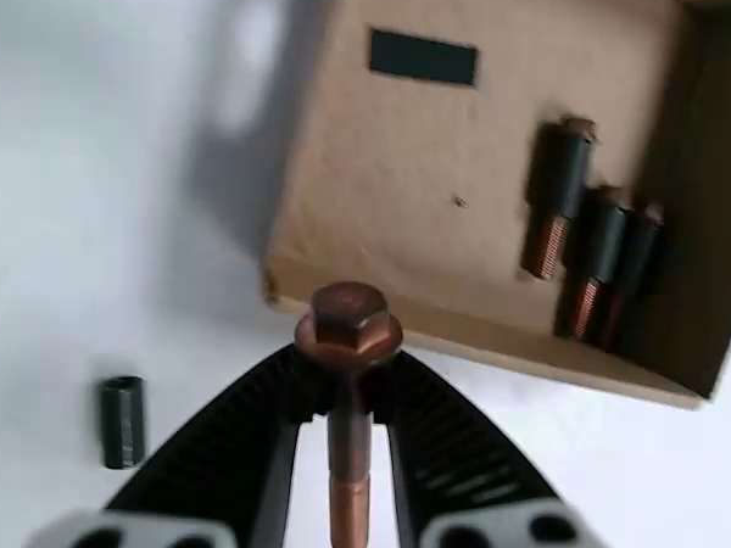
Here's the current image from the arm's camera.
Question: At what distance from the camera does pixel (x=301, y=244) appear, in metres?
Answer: About 0.245 metres from the camera.

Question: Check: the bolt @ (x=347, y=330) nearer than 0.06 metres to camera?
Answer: No

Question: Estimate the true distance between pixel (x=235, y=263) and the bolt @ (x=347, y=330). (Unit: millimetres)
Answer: Somewhere around 135 millimetres.

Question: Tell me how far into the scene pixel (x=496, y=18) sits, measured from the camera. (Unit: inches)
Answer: About 9.9 inches from the camera.

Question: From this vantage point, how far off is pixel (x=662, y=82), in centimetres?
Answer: The depth is 27.5 centimetres.

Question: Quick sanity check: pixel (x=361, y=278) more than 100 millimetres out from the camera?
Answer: Yes

